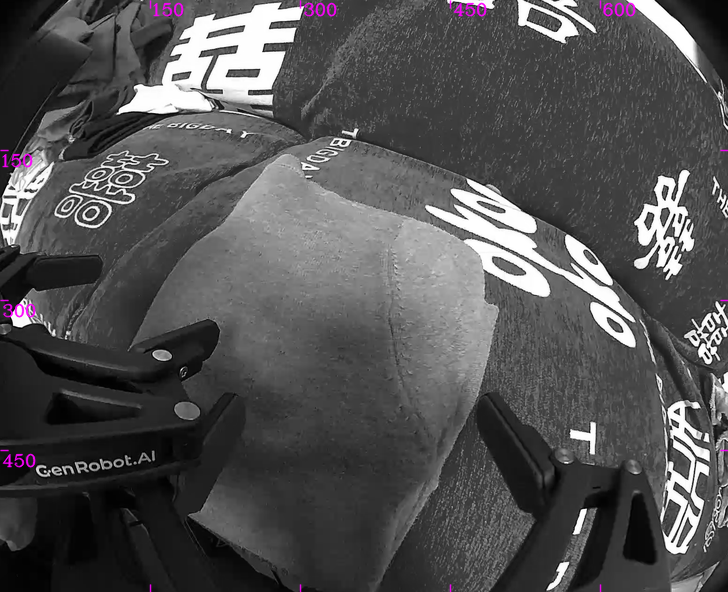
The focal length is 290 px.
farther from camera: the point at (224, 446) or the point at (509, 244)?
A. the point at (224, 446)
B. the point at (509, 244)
B. the point at (509, 244)
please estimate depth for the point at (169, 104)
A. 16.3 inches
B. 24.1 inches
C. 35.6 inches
A. 16.3 inches
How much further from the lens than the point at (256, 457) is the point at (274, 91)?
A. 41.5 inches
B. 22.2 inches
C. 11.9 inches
C. 11.9 inches
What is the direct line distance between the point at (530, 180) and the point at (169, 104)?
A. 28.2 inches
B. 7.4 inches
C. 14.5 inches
A. 28.2 inches
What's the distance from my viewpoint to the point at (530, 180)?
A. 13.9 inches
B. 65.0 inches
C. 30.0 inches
A. 13.9 inches
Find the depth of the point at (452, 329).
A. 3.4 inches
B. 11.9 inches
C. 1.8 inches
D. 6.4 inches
D. 6.4 inches
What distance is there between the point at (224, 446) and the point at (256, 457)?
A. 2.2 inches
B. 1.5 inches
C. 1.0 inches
B. 1.5 inches
